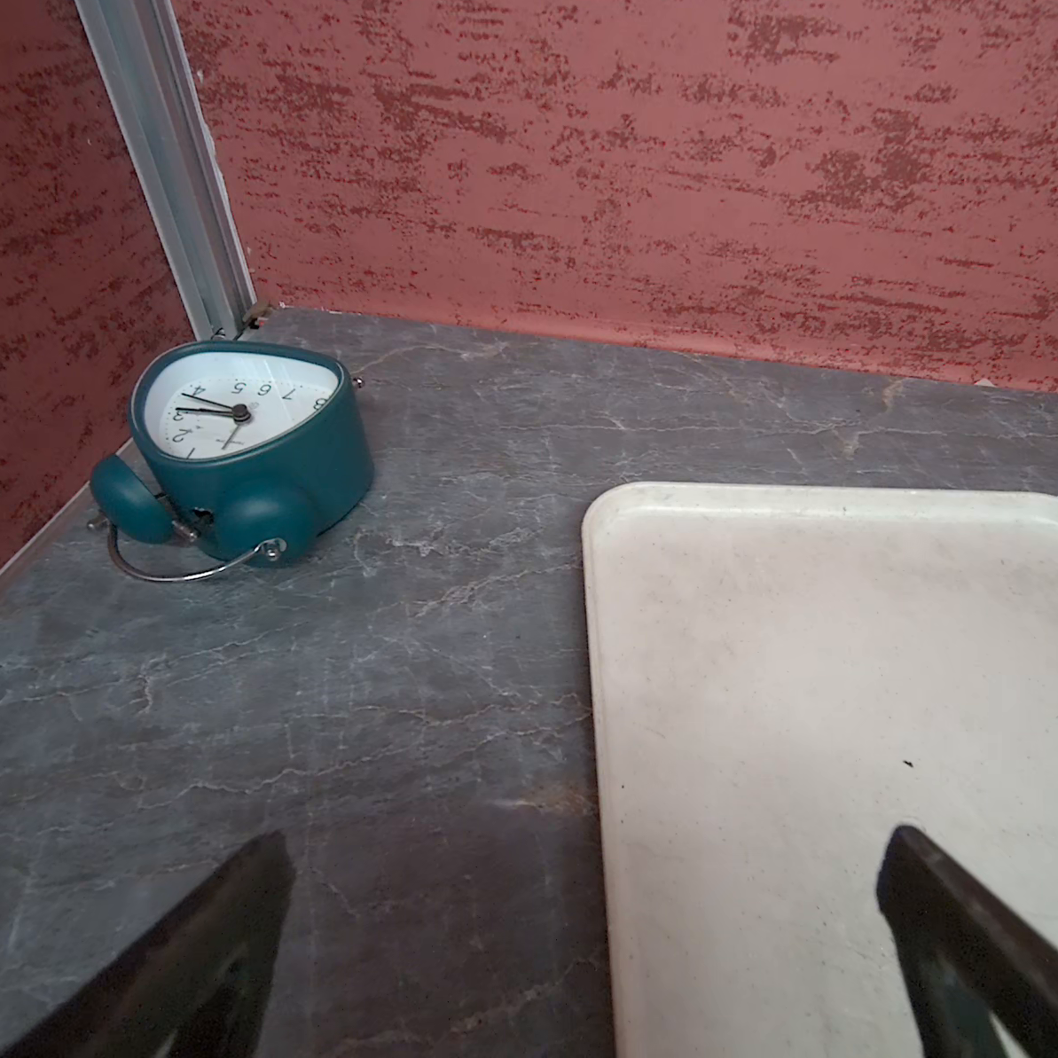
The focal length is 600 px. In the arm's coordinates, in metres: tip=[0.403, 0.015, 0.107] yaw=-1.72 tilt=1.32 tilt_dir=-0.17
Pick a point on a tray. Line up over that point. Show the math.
Tray: pixel (865, 661)
Spot straight below the gripper: (554, 1024)
Error right in the picture ≈ 0.124 m
Error up in the picture ≈ 0.110 m
Picture right, in the arm's axes = (cos(yaw), sin(yaw)) = (cos(-1.72), sin(-1.72)) = (-0.149, -0.989)
Picture up, in the arm's axes = (-sin(yaw), cos(yaw)) = (0.989, -0.149)
Move = error right × picture right + error up × picture up = 0.124 × (-0.149, -0.989) + 0.110 × (0.989, -0.149) = (0.090, -0.139) m
Goal = tip + move = (0.403, 0.015) + (0.090, -0.139) = (0.493, -0.124) m
Distance to move = √(0.090² + (-0.139)²) = 0.166 m
Lined up before the move (within 0.02 m)? 0.166 ≥ 0.02, so no
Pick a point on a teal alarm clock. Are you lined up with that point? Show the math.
Teal alarm clock: pixel (245, 417)
Spot straight below the gripper: (554, 1024)
Error right in the picture ≈ -0.134 m
Error up in the picture ≈ 0.178 m
Picture right, in the arm's axes = (cos(yaw), sin(yaw)) = (cos(-1.72), sin(-1.72)) = (-0.149, -0.989)
Picture up, in the arm's axes = (-sin(yaw), cos(yaw)) = (0.989, -0.149)
Move = error right × picture right + error up × picture up = -0.134 × (-0.149, -0.989) + 0.178 × (0.989, -0.149) = (0.196, 0.106) m
Goal = tip + move = (0.403, 0.015) + (0.196, 0.106) = (0.599, 0.121) m
Distance to move = √(0.196² + 0.106²) = 0.223 m
Lined up (within 0.02 m)? 0.223 ≥ 0.02, so no
